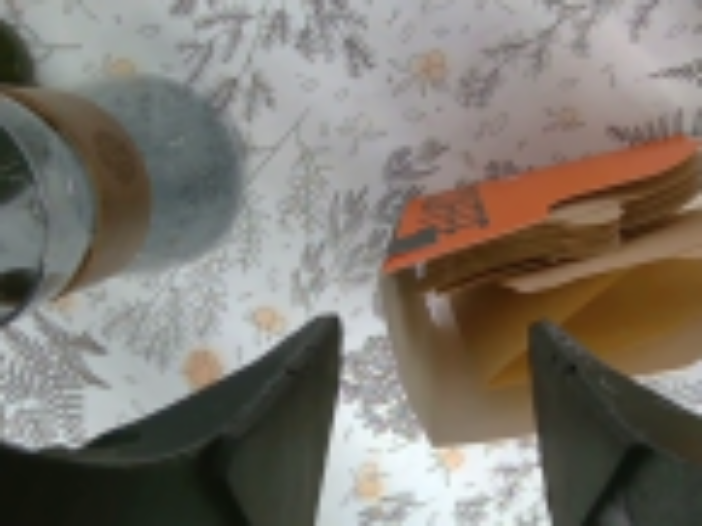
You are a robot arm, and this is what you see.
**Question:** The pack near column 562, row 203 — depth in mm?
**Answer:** Somewhere near 184 mm.

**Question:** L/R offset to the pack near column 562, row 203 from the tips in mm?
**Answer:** Probably 39 mm to the right.

